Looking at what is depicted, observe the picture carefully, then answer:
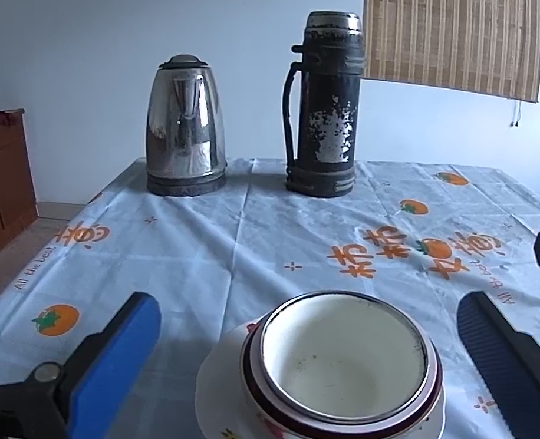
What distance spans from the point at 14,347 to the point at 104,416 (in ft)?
1.05

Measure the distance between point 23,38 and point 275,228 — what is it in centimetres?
231.7

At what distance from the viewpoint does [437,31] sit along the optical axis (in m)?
1.62

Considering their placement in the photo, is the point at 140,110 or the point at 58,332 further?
the point at 140,110

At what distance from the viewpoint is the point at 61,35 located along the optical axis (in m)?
1.71

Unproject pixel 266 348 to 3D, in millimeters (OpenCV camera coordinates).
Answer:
(-3, 79, 212)

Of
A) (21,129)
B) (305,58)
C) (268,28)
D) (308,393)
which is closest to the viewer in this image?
(308,393)

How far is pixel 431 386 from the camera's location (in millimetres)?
182

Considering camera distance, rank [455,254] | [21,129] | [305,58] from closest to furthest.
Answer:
[455,254] < [305,58] < [21,129]

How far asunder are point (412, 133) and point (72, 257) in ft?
6.09

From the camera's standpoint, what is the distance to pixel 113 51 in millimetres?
1751

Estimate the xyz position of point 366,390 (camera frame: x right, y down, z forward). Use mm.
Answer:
(63, 119, 222)

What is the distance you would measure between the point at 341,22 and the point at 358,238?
355mm

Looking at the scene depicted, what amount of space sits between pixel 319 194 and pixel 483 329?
0.57 metres

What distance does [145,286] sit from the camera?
0.41 m

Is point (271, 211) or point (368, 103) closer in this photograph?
point (271, 211)

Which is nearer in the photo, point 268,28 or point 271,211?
point 271,211

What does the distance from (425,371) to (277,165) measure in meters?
0.66

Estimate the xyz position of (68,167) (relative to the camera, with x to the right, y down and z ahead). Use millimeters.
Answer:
(-1333, -315, 2087)

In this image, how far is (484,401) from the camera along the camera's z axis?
24.6 cm

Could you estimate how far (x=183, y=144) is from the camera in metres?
0.62

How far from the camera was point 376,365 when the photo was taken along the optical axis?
230 mm

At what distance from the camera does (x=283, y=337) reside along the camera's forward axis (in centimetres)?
23.1
